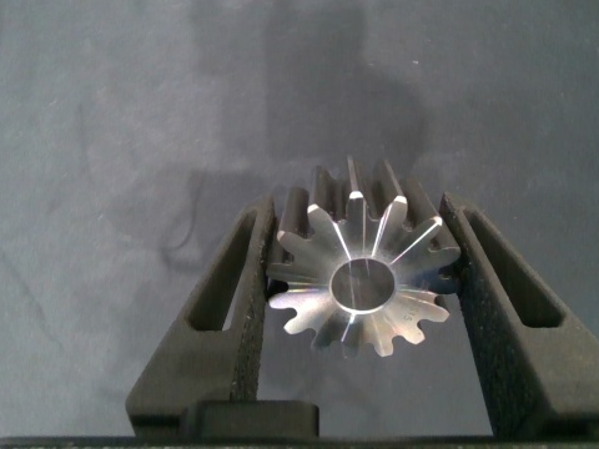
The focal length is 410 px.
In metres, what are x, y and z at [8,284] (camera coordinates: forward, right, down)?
(0.192, -0.134, 0.028)

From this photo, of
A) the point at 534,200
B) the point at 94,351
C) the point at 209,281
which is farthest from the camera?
the point at 94,351

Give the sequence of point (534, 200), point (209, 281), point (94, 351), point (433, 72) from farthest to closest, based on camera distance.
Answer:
point (94, 351) > point (534, 200) > point (433, 72) > point (209, 281)

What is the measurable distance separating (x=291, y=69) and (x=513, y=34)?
0.278ft

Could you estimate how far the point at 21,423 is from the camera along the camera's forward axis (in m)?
0.231

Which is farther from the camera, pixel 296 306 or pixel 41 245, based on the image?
pixel 41 245

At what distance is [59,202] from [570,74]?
21.6 centimetres

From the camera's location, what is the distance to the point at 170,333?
0.249 feet

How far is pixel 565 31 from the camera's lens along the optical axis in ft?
0.485

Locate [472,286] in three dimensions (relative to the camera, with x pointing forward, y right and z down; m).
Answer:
(0.093, 0.041, 0.015)

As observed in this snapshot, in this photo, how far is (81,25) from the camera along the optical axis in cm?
14.7

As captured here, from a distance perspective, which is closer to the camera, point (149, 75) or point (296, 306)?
point (296, 306)

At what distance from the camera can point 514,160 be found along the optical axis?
0.169m

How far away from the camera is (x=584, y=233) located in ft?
0.609

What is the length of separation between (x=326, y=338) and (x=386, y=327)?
0.052 ft

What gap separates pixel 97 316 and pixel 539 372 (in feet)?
0.638

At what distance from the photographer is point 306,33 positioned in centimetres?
14.7

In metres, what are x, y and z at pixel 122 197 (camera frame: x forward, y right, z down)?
(0.175, -0.074, -0.011)

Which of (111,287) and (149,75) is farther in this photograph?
(111,287)

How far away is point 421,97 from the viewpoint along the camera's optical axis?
0.158 meters

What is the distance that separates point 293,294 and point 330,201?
0.082ft

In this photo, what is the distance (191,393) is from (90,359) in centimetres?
17.7

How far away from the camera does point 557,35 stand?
5.84 inches
